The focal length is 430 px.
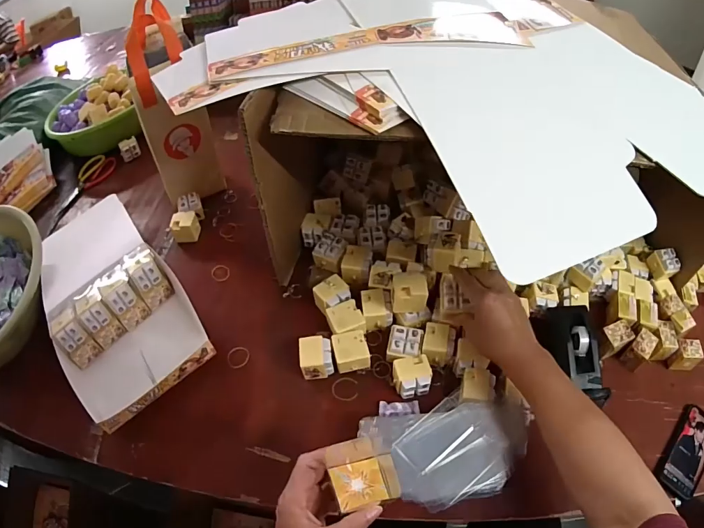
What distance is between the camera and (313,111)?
0.44 metres

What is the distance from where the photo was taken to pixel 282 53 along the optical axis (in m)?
0.46

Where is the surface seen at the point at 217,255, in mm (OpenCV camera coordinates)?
(-227, -15, 700)

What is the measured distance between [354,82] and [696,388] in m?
0.67

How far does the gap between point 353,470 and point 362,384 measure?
0.631ft

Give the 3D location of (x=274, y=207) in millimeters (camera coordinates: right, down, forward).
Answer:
(-104, -75, 562)

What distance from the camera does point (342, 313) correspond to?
577mm

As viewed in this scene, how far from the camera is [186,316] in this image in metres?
0.60

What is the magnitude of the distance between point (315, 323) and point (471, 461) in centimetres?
29.2

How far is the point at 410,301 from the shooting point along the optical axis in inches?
21.79

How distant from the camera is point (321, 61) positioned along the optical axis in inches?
17.65

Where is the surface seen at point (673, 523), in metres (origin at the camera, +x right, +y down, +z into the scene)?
(0.261, 0.215, 0.229)

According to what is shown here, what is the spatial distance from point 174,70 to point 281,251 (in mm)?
303

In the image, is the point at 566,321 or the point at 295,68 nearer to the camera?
the point at 295,68

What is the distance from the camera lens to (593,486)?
0.32 meters

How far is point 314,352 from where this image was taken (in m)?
0.54

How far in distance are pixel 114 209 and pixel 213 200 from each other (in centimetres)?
19.8

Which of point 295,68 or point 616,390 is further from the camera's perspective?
point 616,390

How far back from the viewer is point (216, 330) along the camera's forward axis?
0.61 m

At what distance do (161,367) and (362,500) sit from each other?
1.156ft
